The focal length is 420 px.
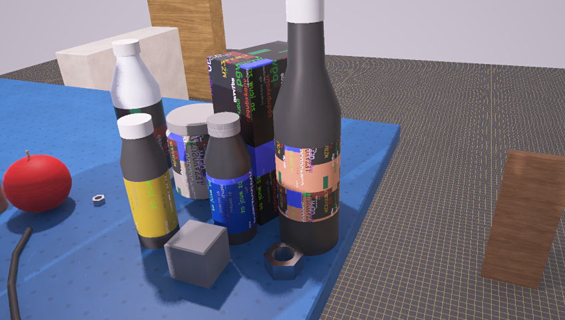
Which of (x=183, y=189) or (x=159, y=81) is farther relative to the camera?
(x=159, y=81)

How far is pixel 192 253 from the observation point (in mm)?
354

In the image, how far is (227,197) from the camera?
0.395m

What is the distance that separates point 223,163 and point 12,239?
25.9 cm

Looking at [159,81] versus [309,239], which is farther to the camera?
[159,81]

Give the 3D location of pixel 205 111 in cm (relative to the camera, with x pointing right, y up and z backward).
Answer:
(-9.0, 5.7, -48.5)

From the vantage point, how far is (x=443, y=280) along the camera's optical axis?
1587 mm

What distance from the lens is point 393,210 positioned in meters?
2.011

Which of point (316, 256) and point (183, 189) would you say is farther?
point (183, 189)

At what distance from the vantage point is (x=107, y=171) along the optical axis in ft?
1.892

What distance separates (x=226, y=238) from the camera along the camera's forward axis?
0.384 m

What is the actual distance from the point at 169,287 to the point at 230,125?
15.5 centimetres

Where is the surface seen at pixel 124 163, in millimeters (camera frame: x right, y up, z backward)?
(-144, -3, -381)

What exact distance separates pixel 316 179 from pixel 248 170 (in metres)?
0.071

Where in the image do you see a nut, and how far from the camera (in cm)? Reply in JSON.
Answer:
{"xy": [283, 267], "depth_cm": 36.7}

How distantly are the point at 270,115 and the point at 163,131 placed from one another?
17.9cm

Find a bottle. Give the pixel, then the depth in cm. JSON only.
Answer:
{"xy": [147, 181], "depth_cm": 38.6}

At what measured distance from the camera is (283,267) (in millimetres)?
367

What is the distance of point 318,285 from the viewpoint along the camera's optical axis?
14.46 inches
